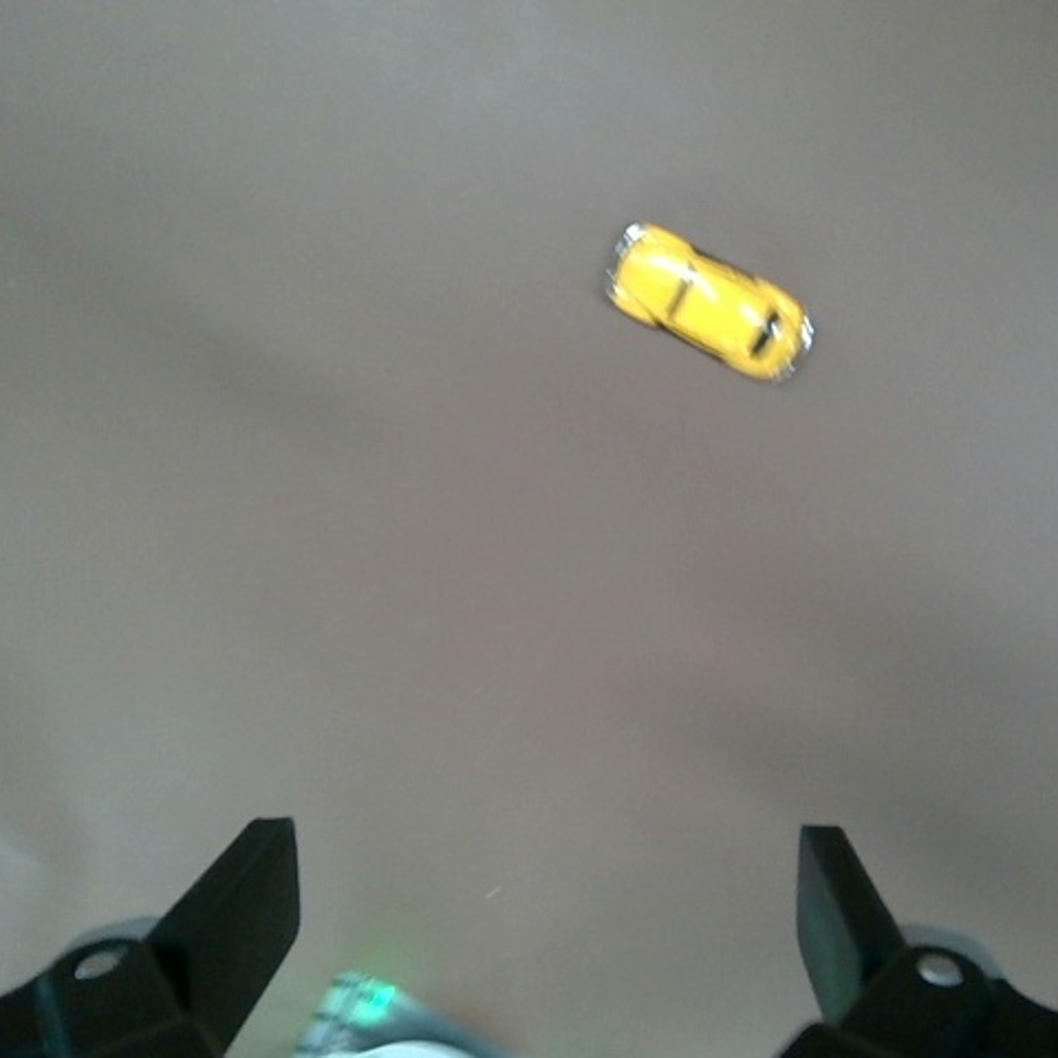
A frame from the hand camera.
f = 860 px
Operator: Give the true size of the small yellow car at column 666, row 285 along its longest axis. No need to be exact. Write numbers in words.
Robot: One hundred fifteen millimetres.
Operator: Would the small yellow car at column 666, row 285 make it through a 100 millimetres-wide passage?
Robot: Yes.
